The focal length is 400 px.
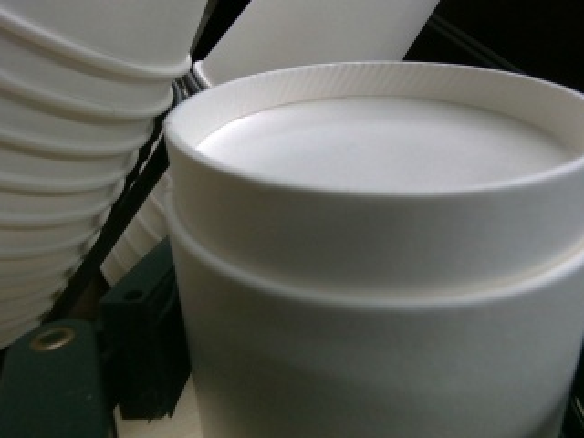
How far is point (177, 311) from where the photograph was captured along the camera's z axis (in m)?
0.077

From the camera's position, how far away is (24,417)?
5.2cm

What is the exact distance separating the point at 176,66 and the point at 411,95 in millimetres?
79

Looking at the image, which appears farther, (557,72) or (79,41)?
(557,72)

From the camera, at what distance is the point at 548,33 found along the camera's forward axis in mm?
999

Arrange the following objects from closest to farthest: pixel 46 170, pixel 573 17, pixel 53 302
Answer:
pixel 46 170, pixel 53 302, pixel 573 17

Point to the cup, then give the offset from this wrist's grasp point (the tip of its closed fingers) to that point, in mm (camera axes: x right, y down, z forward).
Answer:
[384, 247], offset (-9, -5, -70)

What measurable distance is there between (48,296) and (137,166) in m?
0.067

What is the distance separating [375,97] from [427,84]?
13 mm

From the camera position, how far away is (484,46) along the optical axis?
43.06 inches

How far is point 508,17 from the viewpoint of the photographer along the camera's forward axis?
41.48 inches

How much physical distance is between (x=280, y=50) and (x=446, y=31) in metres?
1.186

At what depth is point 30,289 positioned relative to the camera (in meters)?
0.156

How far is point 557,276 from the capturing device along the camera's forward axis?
0.154ft

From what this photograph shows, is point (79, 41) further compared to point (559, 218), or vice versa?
point (79, 41)

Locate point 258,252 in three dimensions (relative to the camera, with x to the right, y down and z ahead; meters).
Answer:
(-0.004, 0.004, 0.048)

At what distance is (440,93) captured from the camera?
3.67 inches

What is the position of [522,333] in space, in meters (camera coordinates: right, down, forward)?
(0.029, 0.014, 0.048)

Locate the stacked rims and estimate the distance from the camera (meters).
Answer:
(37,165), 0.121 meters
